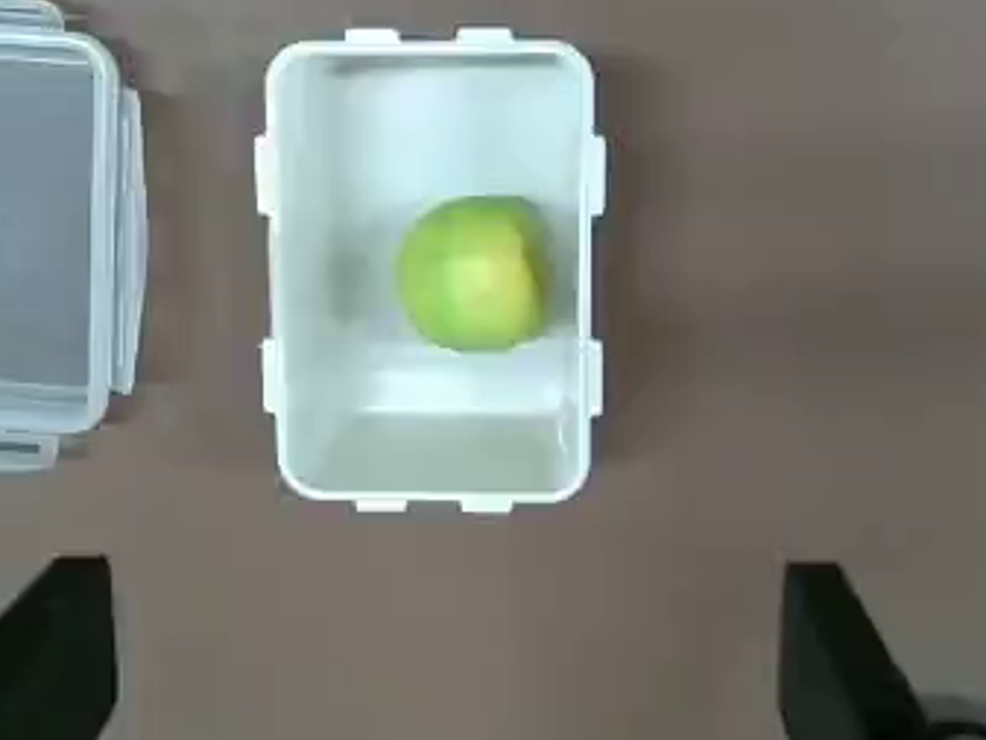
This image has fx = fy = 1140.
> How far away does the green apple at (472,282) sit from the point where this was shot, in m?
0.562 m
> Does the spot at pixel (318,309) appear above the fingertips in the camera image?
yes
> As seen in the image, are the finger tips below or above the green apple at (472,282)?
below
